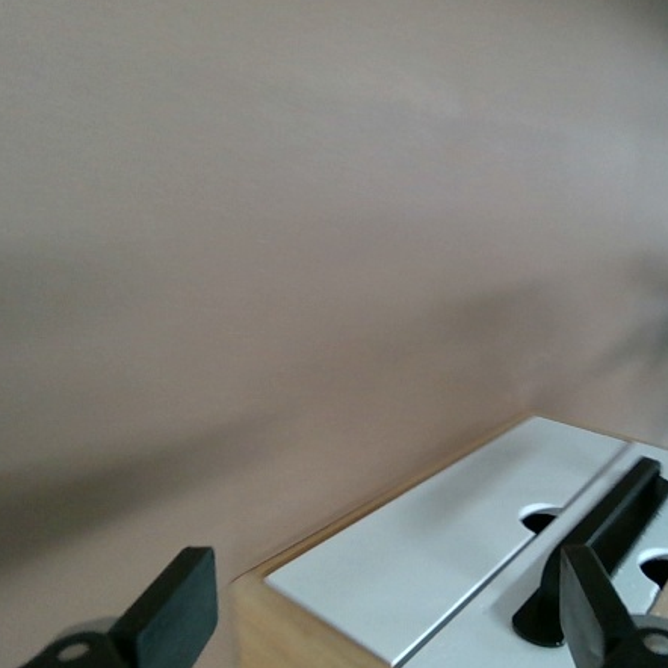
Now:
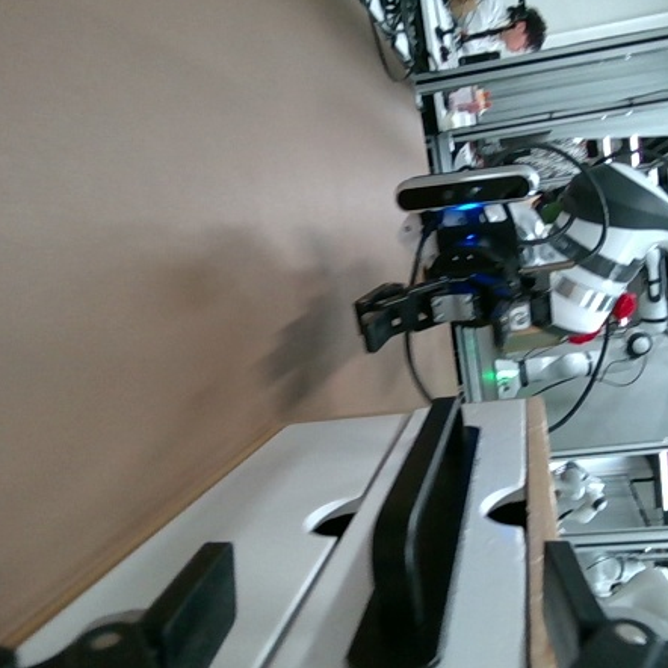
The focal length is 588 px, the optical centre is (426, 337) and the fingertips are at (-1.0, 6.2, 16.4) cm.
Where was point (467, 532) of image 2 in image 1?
[619, 571]
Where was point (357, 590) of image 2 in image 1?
[534, 577]
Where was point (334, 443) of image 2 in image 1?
[560, 449]
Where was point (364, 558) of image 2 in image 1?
[545, 559]
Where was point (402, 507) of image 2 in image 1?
[585, 532]
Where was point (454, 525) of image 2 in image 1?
[613, 561]
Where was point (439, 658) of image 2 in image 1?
[563, 642]
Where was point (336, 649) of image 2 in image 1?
[510, 608]
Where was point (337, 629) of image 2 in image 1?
[515, 596]
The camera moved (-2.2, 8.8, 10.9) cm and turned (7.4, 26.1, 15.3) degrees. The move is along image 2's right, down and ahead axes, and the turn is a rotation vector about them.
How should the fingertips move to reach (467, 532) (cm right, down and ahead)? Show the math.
Same point in image 1: (619, 571)
Lens distortion: small
With the camera's turn undone = (619, 571) rotated by (-7.4, -26.1, -15.3) degrees = (414, 621)
Parallax in y = 621 − 532 = 89 px
Pixels from centre = 621 − 337 = 284 px
Depth = (focal length × move down − pixels from centre × move ahead) / parallax = (588 × 8.8 − 284 × 10.9) / 89 = (5174.4 − 3095.6) / 89 = 2078.8 / 89 = 23.4 cm
Right of the camera = (x − centre x) × depth / focal length = (467 − 426) × 23.4 / 588 = 1.6 cm
Down from the camera = (y − centre y) × depth / focal length = (532 − 337) × 23.4 / 588 = 7.8 cm
From the fingertips = (right, down, depth) − fingertips = (1.6, 7.8, 23.4) − (-1.0, 6.2, 16.4) = (2.6, 1.6, 7.0) cm
Would the fingertips close on that exact spot? no
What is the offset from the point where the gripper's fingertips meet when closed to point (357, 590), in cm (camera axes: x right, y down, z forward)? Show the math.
Same point in image 1: (534, 577)
Lens distortion: small
With the camera's turn undone = (534, 577) rotated by (-7.4, -26.1, -15.3) degrees = (338, 667)
Parallax in y = 667 − 590 = 77 px
Pixels from centre = 667 − 337 = 330 px
Depth = (focal length × move down − pixels from centre × move ahead) / parallax = (588 × 8.8 − 330 × 10.9) / 77 = (5174.4 − 3597) / 77 = 1577.4 / 77 = 20.5 cm
Right of the camera = (x − centre x) × depth / focal length = (357 − 426) × 20.5 / 588 = -2.4 cm
Down from the camera = (y − centre y) × depth / focal length = (590 − 337) × 20.5 / 588 = 8.8 cm
From the fingertips = (right, down, depth) − fingertips = (-2.4, 8.8, 20.5) − (-1.0, 6.2, 16.4) = (-1.4, 2.6, 4.1) cm
Would the fingertips close on that exact spot? no
